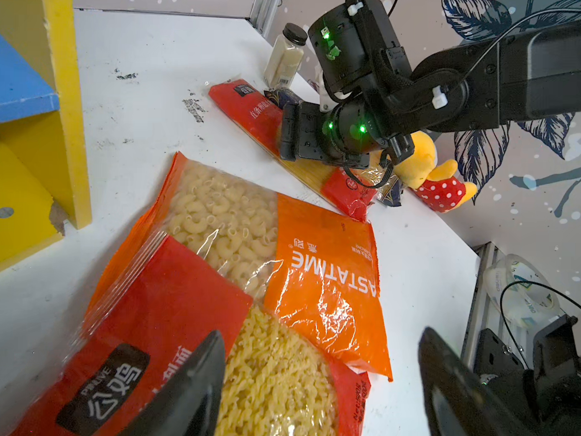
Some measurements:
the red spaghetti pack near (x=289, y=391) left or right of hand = left
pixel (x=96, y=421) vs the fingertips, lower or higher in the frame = lower
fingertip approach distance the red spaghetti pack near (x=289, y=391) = 2 in
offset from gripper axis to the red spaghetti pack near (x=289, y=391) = left by 1 in; down by 5 in
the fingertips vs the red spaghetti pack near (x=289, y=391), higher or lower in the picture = higher
